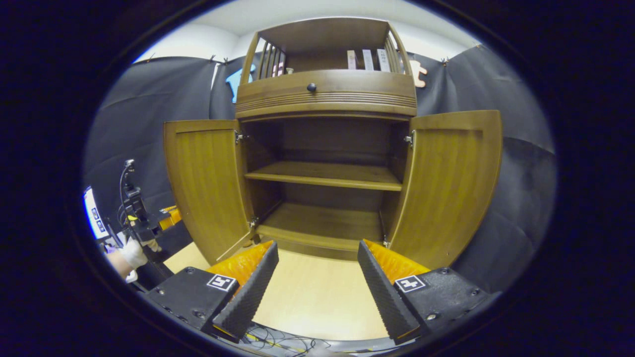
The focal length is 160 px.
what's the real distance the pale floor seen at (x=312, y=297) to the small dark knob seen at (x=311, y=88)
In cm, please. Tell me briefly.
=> Looks like 72 centimeters.
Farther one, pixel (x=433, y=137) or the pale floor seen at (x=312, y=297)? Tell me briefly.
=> I think the pale floor seen at (x=312, y=297).
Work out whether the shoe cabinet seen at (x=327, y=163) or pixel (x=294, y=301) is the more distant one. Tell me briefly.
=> The shoe cabinet seen at (x=327, y=163) is farther.
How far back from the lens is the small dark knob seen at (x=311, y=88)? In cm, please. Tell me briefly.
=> Roughly 35 centimeters.
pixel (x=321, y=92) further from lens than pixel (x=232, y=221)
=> No
